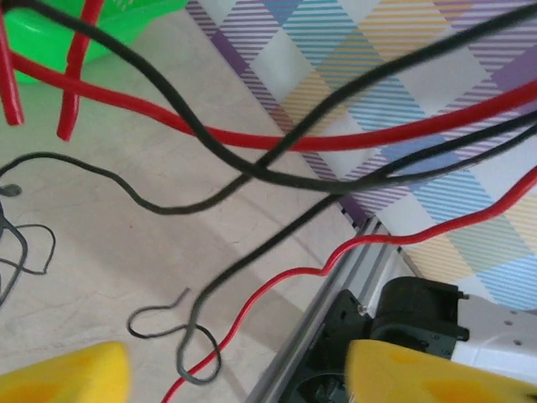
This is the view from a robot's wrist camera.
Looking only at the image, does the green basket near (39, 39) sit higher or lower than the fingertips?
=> higher
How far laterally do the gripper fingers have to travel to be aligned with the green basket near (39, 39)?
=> 14.8 cm left
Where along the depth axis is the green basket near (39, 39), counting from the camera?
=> 26.9 cm
